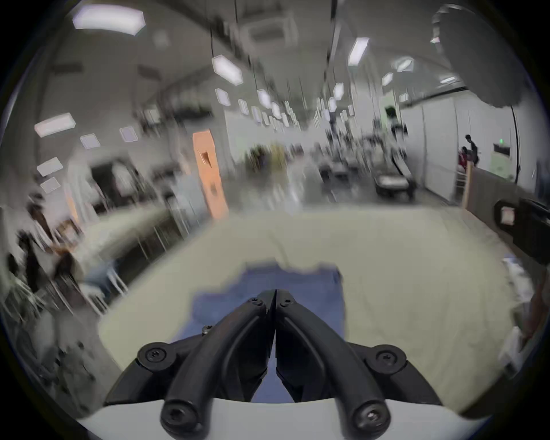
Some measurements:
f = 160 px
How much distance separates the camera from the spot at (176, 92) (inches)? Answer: 197.1
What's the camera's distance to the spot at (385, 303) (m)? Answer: 0.334
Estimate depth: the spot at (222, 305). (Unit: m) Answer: 0.419
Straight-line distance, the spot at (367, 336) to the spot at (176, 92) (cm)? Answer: 910.8
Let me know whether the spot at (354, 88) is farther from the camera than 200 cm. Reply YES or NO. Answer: YES
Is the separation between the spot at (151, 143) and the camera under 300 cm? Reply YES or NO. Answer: NO
